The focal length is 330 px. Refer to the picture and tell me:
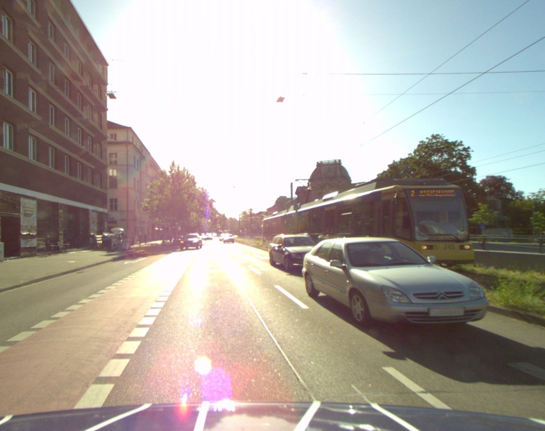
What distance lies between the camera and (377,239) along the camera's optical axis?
13.2 metres

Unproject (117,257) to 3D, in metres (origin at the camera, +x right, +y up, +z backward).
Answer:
(-10.92, -2.93, -21.23)

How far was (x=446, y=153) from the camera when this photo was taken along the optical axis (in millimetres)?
66178

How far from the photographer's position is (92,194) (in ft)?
94.9

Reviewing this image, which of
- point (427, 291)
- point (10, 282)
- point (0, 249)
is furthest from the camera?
point (0, 249)

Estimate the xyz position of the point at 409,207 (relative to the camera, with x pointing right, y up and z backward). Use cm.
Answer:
(514, 28, -1427)

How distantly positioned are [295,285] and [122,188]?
42.3 m

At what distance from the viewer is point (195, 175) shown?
62.9 meters

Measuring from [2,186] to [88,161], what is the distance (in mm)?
13238

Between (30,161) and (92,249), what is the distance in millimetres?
12457

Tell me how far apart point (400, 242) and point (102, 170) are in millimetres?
30344

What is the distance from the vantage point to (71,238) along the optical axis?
27224 mm

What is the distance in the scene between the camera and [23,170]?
698 inches

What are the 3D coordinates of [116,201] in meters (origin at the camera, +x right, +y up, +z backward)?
(-26.26, 2.41, -51.27)

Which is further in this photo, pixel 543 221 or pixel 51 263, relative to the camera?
pixel 543 221

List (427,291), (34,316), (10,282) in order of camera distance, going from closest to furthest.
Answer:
(427,291) → (34,316) → (10,282)

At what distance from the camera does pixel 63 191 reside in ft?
75.4

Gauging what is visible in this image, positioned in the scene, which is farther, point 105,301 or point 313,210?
point 313,210

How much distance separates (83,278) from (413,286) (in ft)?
38.9

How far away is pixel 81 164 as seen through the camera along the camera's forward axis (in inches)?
1058

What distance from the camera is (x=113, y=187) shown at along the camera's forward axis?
45.3 m

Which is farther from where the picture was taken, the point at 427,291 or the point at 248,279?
the point at 248,279

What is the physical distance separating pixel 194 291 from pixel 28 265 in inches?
460
